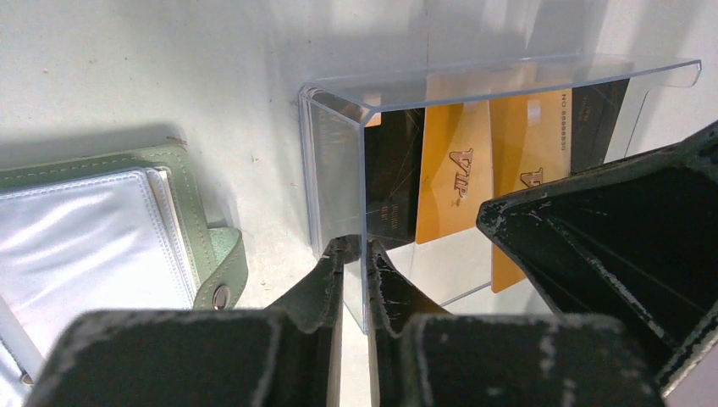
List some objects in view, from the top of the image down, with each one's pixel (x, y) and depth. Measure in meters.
orange card: [531, 134], 0.192 m
black card: [393, 147], 0.165 m
orange card: [456, 177], 0.189 m
green wallet: [217, 256], 0.169 m

